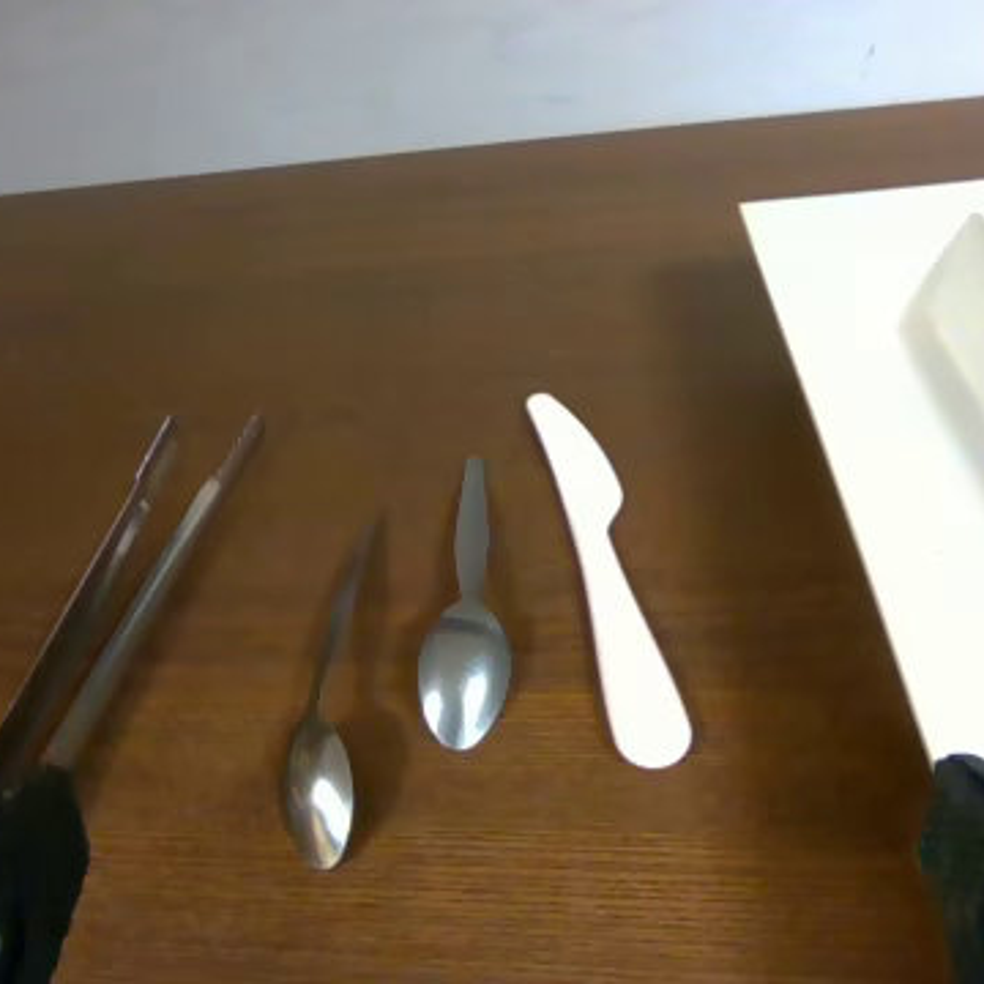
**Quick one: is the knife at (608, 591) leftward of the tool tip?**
nope

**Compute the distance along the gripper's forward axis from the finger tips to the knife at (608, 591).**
18.2 cm

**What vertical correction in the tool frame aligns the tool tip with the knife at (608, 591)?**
down 8.7 cm

